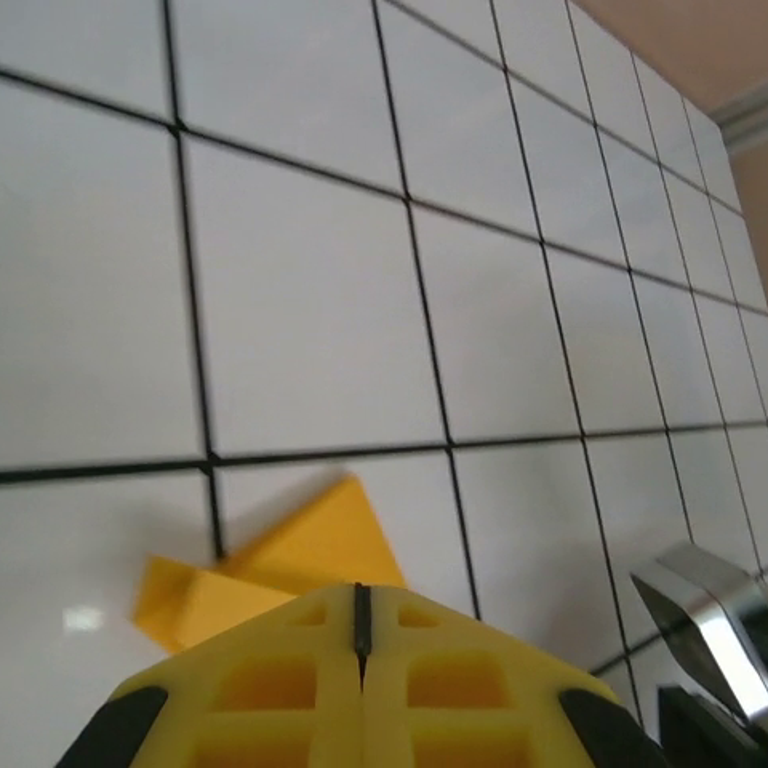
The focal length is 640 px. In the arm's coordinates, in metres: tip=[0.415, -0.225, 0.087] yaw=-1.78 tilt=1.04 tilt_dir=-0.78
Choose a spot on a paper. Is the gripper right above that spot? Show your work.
Paper: at (309, 552)
Going straight down, the gripper lands at: (140, 618)
Error right in the picture ~ 0.048 m
Error up in the picture ~ 0.018 m
Picture right, in the arm's axes = (cos(yaw), sin(yaw)) = (cos(-1.78), sin(-1.78)) = (-0.208, -0.978)
Picture up, in the arm's axes = (-sin(yaw), cos(yaw)) = (0.978, -0.208)
Move = error right * picture right + error up * picture up = 0.048 * (-0.208, -0.978) + 0.018 * (0.978, -0.208) = (0.008, -0.051) m
Goal = tip + move = (0.415, -0.225) + (0.008, -0.051) = (0.423, -0.276) m
Distance to move = sqrt(0.008**2 + (-0.051)**2) = 0.052 m
Lined up (within 0.02 m)? 0.052 >= 0.02, so no
